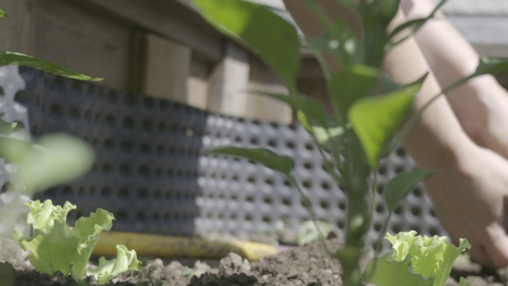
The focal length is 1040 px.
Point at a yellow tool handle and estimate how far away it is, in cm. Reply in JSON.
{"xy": [179, 247], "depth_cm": 89.8}
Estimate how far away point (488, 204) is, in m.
0.892
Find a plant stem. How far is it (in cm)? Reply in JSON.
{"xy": [353, 250], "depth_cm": 52.8}
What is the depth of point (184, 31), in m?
1.110
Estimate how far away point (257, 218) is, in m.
1.147
